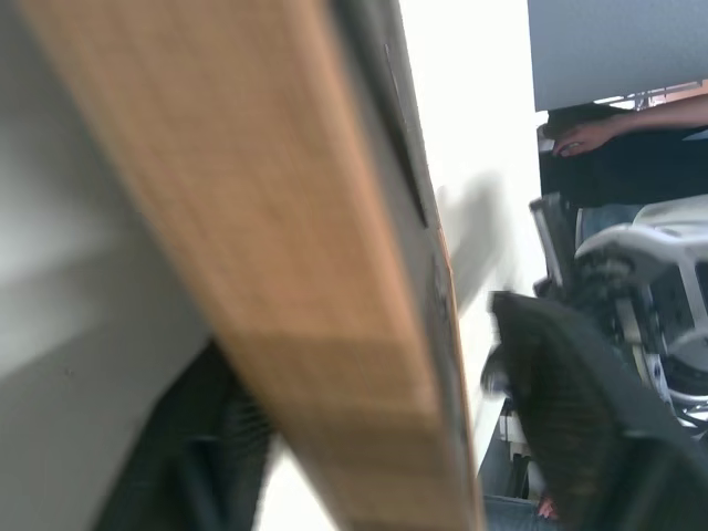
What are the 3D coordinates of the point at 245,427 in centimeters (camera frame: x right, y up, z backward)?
(-1.6, -2.4, -6.5)

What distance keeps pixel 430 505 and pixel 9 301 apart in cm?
7.3

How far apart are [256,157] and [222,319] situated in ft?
0.074

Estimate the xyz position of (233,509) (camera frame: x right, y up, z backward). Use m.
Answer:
(-0.018, -0.038, -0.067)

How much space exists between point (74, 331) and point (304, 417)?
1.61 inches

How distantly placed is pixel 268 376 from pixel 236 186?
2.8cm

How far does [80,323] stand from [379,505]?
0.058 meters

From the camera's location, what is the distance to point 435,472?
66mm

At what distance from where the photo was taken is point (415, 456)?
6.4 cm

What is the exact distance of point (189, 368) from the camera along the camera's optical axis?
7.0 centimetres

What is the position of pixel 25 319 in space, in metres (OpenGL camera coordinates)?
(-0.050, -0.008, -0.066)

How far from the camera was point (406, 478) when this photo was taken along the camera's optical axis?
0.222 feet

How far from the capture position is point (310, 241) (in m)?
0.054

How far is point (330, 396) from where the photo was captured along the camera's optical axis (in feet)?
0.199

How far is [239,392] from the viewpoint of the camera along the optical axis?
66mm

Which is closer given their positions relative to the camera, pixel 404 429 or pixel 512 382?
pixel 404 429

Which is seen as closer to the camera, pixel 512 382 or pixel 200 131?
pixel 200 131

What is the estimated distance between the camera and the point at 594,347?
69mm

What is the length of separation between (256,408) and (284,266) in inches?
1.05

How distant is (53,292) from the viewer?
6.9 centimetres
